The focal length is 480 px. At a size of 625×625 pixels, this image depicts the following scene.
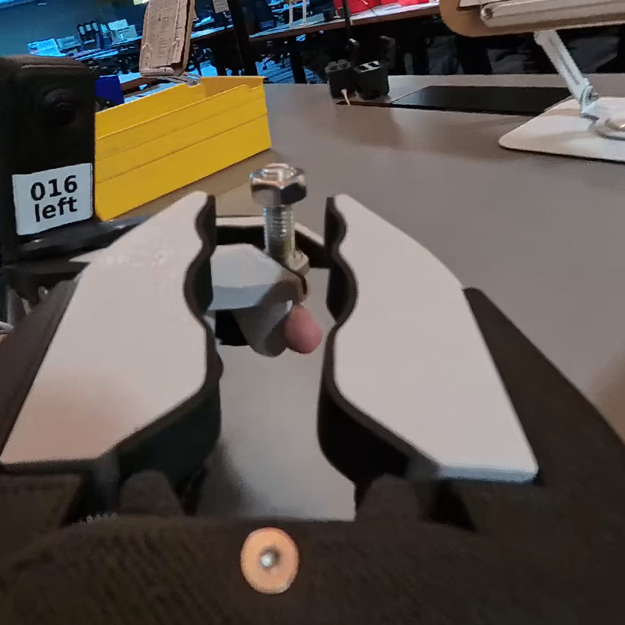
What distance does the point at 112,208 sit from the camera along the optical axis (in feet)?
1.870

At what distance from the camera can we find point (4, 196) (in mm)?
208

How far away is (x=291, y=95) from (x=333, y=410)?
1.039 m

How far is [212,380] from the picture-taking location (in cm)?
7.7

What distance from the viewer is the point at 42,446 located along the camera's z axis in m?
0.066

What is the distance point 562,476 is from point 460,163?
484mm

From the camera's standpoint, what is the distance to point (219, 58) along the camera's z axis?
412.4 centimetres

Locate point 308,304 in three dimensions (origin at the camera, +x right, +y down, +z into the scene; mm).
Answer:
(-4, -8, 352)

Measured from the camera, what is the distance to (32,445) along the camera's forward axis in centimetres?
6.6

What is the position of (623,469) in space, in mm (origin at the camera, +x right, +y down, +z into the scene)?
(41, 20, 73)

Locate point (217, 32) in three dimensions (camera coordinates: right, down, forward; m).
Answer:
(-0.847, -2.511, 3.912)

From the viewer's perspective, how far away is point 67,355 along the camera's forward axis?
7.8 centimetres

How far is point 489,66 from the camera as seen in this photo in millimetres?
2317

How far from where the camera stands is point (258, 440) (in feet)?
0.879
